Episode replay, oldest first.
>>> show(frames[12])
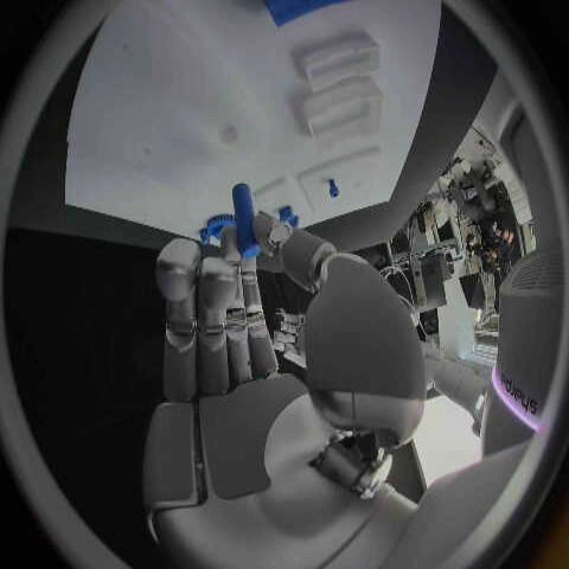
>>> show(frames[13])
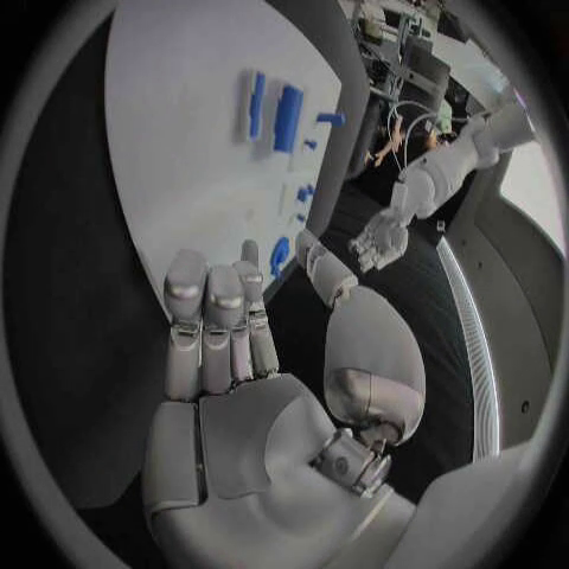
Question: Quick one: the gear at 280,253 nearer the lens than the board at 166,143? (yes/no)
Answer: no

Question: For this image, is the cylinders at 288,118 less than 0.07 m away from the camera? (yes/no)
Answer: no

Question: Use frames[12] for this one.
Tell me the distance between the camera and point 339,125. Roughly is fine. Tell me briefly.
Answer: 0.12 m.

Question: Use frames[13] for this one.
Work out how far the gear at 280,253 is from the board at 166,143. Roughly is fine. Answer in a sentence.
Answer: It's about 0.27 m.

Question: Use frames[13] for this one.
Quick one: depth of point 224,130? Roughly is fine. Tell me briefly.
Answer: About 0.11 m from the camera.

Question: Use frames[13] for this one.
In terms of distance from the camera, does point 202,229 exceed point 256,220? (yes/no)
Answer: no

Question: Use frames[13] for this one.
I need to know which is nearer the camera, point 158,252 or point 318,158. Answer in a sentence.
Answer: That's point 158,252.

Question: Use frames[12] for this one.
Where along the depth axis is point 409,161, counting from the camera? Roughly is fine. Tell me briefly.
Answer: 0.17 m or so.

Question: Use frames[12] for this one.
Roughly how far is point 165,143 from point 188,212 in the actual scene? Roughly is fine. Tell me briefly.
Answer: Roughly 0.12 m in a straight line.

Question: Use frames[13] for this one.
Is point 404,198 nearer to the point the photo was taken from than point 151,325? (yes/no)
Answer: no

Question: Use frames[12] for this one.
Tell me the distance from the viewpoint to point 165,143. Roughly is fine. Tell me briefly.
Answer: Roughly 0.10 m from the viewpoint.

